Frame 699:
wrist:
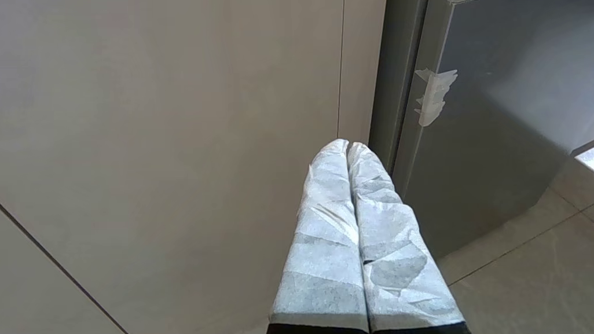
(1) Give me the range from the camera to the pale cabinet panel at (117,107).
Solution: about 44.4 cm
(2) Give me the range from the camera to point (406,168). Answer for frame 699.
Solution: about 68.7 cm
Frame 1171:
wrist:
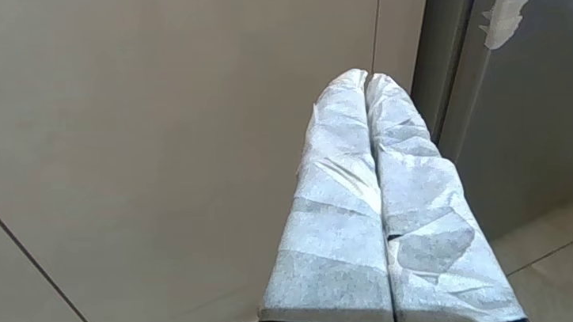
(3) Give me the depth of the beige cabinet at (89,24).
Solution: about 45.9 cm
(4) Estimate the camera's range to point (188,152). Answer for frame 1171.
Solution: about 63.6 cm
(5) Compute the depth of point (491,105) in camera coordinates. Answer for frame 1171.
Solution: about 68.8 cm
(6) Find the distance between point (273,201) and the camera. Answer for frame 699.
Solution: about 69.7 cm
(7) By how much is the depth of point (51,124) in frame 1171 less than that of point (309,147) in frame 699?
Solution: 12.2 cm
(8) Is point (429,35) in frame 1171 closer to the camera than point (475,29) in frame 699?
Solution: no
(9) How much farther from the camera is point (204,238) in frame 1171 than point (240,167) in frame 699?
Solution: 19.5 cm
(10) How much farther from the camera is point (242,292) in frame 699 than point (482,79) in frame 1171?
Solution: 24.1 cm
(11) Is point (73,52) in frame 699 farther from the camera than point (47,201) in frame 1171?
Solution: no
